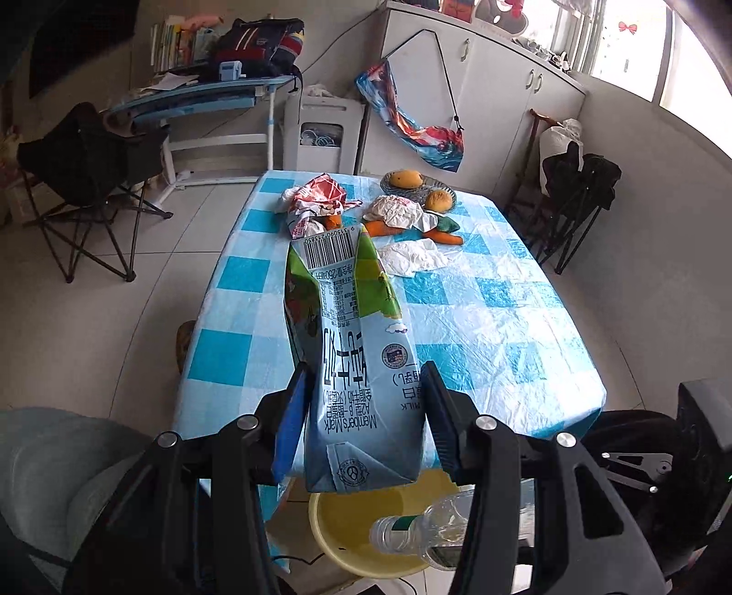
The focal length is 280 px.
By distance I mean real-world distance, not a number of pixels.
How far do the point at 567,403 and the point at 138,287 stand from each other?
1.166 m

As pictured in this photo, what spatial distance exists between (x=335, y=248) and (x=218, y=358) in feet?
0.560

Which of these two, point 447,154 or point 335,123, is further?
point 447,154

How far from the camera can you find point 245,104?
31.39 inches

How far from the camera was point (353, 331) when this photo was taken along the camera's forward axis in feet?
0.395

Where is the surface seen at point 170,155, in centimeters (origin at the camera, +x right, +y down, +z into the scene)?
(-101.8, -74.7, 108.6)

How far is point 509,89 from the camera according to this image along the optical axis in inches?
38.32

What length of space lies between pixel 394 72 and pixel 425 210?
952 millimetres

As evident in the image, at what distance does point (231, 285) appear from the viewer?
0.967ft

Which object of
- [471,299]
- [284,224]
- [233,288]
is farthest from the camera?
[284,224]

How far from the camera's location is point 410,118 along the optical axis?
3.635 feet

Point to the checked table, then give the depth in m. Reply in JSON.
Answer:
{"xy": [462, 329], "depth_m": 0.309}

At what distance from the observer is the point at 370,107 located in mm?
1079

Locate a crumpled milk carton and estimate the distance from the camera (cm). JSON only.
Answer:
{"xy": [352, 348], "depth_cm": 11.6}

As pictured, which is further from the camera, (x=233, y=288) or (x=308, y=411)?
(x=233, y=288)

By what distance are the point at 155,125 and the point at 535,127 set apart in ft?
6.475

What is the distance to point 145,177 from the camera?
0.716m

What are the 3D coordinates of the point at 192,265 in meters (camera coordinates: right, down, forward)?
(-0.616, -0.116, 0.881)

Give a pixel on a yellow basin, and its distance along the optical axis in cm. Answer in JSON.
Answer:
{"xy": [352, 531], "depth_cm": 39.6}

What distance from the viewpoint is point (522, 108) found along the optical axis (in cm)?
104.9
